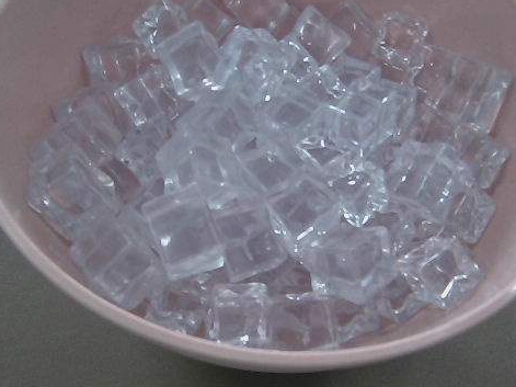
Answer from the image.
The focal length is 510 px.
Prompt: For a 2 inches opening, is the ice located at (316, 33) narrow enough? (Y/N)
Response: Y

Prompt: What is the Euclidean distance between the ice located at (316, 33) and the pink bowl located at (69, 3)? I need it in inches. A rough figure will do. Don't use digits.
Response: Four inches

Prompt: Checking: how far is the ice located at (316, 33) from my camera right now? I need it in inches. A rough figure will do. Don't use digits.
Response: Nine inches

